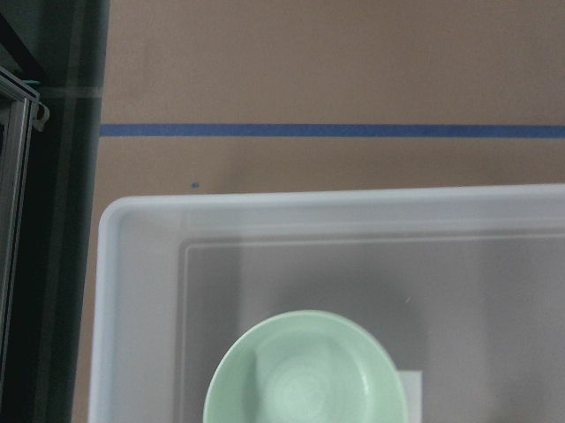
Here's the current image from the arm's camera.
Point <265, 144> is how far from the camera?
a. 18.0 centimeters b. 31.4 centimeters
b. 31.4 centimeters

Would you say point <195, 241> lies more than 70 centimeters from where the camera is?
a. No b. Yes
a. No

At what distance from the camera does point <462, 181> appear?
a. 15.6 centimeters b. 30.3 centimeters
b. 30.3 centimeters

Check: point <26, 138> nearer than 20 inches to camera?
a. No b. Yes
a. No

